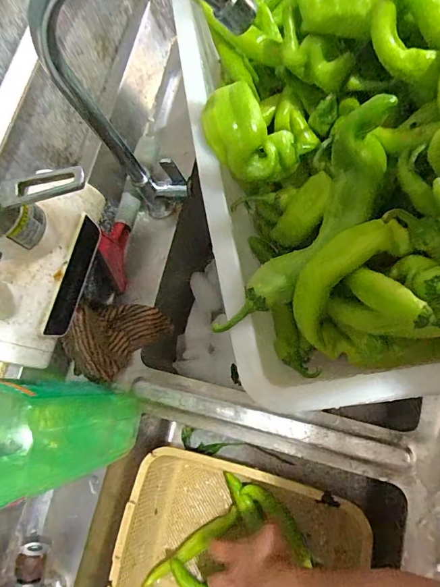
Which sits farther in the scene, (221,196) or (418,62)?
(221,196)

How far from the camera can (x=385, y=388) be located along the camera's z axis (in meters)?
0.277

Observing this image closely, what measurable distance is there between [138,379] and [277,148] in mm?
291

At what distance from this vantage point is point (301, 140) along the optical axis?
345mm

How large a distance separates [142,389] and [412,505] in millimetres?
297

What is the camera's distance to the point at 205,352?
541mm

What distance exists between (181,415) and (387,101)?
349 mm

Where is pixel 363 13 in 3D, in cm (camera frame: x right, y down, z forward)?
(11.1, -21.7, 30.1)

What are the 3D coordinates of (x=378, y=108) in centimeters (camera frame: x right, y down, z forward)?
(10.4, -12.1, 25.4)

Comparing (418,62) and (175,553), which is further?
(175,553)

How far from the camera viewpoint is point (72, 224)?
0.987 feet

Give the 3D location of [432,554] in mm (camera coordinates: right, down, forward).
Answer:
(195, 239, 357)

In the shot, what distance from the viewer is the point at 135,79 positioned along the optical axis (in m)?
0.518

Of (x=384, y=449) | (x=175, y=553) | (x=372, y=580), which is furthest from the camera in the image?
(x=175, y=553)

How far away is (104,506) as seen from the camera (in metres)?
0.506

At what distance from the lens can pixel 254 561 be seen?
40.0 centimetres

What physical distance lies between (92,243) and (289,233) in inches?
6.81

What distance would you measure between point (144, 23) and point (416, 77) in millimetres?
406

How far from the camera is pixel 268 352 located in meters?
0.364

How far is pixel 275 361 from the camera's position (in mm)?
360

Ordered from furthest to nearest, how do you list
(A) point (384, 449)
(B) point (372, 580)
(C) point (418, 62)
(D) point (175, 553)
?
(D) point (175, 553)
(A) point (384, 449)
(B) point (372, 580)
(C) point (418, 62)

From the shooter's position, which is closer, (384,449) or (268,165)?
(268,165)

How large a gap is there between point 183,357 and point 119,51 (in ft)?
1.376
